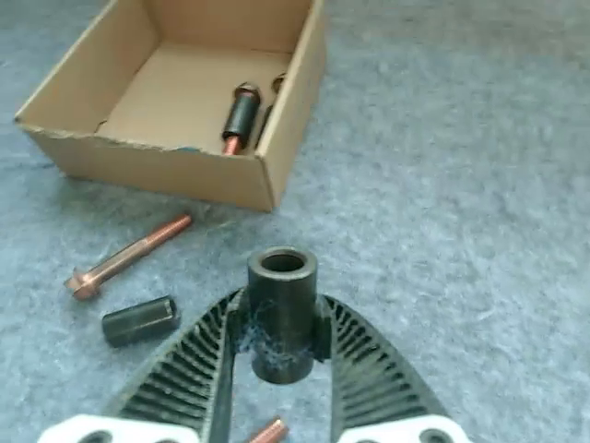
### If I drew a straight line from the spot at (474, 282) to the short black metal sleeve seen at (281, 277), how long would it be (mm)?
Estimated: 148 millimeters.

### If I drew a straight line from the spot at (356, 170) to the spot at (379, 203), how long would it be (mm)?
Estimated: 29 millimeters.

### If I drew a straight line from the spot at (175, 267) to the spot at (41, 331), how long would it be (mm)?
Estimated: 75 millimeters.

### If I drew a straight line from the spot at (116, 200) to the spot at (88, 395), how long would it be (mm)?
Estimated: 117 millimeters.

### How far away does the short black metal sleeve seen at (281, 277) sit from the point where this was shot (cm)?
10.2 centimeters or so.

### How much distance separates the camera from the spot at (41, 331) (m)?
Approximately 0.219 meters.

